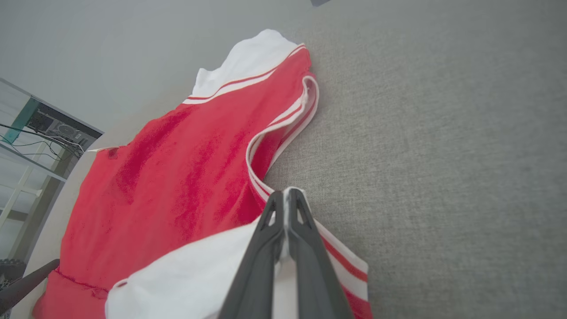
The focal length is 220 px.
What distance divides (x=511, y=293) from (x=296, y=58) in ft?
0.625

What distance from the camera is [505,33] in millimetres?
115

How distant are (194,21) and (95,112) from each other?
604 millimetres

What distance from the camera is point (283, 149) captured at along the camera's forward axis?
0.159 metres

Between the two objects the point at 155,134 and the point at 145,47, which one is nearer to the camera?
the point at 155,134

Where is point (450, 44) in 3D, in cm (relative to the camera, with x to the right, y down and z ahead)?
(10.2, -8.1, 12.9)

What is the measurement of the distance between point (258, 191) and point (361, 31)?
158mm

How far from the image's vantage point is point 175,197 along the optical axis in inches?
7.21

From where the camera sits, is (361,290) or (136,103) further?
(136,103)

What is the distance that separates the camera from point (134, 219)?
0.212m

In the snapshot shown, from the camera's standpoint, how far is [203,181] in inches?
7.03

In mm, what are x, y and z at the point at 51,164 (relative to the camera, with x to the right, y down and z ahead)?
(-1438, -76, 1303)

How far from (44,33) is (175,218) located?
2.657 feet

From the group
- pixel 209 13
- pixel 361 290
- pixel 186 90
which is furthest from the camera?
pixel 209 13

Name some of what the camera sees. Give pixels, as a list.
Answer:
- shelf (25, 120)

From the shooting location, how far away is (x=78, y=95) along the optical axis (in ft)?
2.482

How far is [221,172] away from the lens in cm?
17.2

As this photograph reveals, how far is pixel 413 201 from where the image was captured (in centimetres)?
10.4
